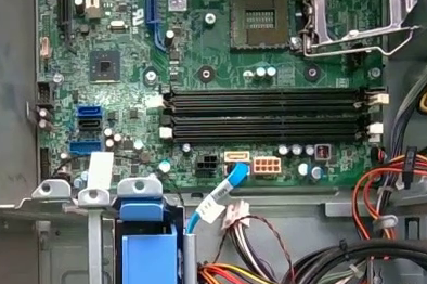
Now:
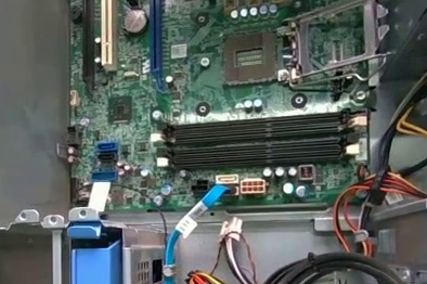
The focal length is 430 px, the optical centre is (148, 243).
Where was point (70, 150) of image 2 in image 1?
[43, 112]
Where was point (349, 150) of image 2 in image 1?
[373, 129]
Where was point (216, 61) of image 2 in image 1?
[221, 19]
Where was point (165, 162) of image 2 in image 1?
[169, 132]
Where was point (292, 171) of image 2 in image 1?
[309, 150]
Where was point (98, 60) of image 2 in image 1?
[79, 2]
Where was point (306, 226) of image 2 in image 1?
[312, 211]
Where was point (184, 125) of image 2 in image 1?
[187, 91]
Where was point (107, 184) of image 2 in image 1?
[111, 156]
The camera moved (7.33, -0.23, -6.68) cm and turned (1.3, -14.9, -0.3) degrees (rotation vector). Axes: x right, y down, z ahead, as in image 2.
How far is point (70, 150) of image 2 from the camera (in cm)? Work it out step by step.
Same point in image 1: (43, 112)
Lens distortion: small
Without the rotation = (43, 112) rotated by (-1.3, 14.9, 0.3) degrees = (158, 126)
Parallax in x = 158 - 70 = 88 px
Pixels from centre = 158 - 148 = 10 px
Depth = (focal length * move right - pixels from centre * move ahead) / parallax = (430 * 7.33 - 10 * (-6.68)) / 88 = (3151.9 - (-66.8)) / 88 = 3218.7 / 88 = 36.6 cm
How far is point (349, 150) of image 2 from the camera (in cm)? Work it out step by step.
Same point in image 1: (373, 129)
Lens distortion: small
Without the rotation = (373, 129) rotated by (-1.3, 14.9, 0.3) degrees = (541, 119)
Parallax in x = 541 - 349 = 192 px
Pixels from centre = 541 - 148 = 393 px
Depth = (focal length * move right - pixels from centre * move ahead) / parallax = (430 * 7.33 - 393 * (-6.68)) / 192 = (3151.9 - (-2625.24)) / 192 = 5777.14 / 192 = 30.1 cm
